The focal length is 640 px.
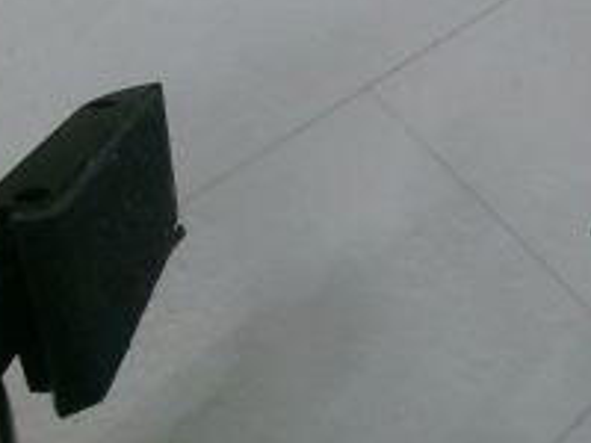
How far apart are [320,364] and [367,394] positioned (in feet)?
0.04

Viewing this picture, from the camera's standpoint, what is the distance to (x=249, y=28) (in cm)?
18.0

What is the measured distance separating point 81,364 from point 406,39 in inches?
5.09

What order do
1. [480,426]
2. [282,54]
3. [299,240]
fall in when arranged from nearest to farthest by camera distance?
[480,426] < [299,240] < [282,54]

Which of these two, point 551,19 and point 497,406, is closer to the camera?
point 497,406

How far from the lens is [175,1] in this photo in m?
0.19

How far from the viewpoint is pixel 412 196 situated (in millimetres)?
154

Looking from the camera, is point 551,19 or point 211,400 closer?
point 211,400

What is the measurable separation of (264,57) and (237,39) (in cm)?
1.0

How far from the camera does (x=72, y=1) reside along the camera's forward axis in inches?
7.37

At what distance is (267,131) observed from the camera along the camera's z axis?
0.16 metres

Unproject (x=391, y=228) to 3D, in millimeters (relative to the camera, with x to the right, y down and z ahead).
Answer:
(23, 2, 150)

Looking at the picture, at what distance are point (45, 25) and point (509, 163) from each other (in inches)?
5.23

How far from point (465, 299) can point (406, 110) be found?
0.174 feet

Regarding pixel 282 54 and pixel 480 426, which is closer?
pixel 480 426

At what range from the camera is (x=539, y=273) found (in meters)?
0.14

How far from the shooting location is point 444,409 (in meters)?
0.13

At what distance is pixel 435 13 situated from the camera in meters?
0.18

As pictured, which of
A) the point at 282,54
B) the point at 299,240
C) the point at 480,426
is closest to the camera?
the point at 480,426

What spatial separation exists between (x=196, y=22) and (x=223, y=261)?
0.07m

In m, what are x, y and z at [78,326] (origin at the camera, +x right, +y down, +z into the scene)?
(-0.026, 0.013, 0.081)

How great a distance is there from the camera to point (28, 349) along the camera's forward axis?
0.08m

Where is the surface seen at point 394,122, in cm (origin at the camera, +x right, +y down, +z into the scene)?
(2.6, -2.6, 16.4)
